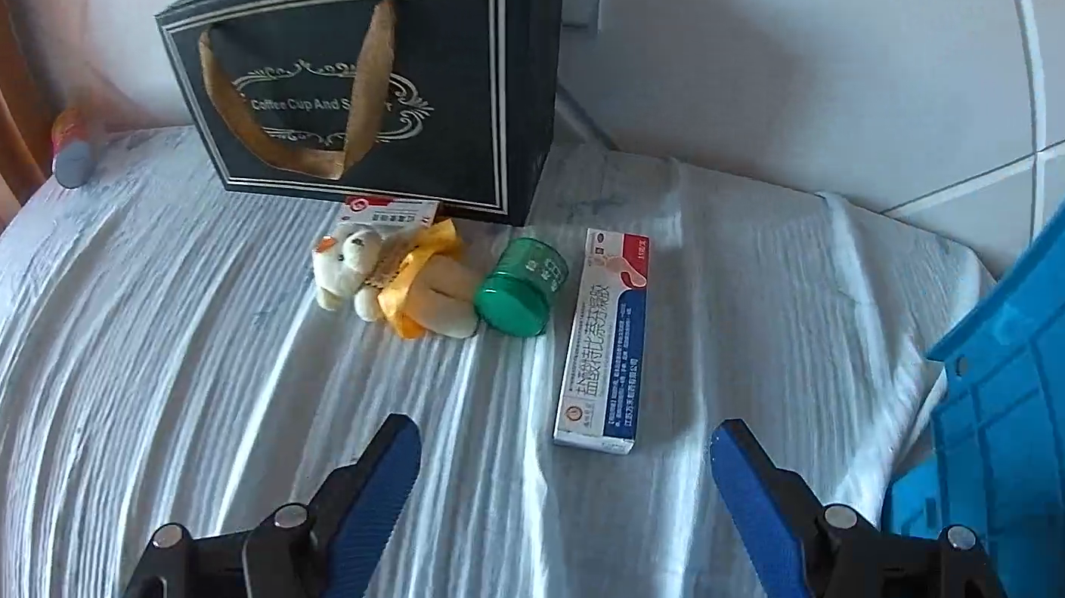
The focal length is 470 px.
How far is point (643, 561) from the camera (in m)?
0.196
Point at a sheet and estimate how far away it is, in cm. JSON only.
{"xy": [184, 393], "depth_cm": 22.4}
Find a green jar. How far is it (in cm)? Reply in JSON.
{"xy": [521, 287], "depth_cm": 24.5}
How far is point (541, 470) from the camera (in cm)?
22.1
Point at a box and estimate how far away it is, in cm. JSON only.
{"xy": [605, 340], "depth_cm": 24.8}
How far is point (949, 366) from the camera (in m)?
0.138
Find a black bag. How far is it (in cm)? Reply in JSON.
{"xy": [366, 90], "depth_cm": 21.5}
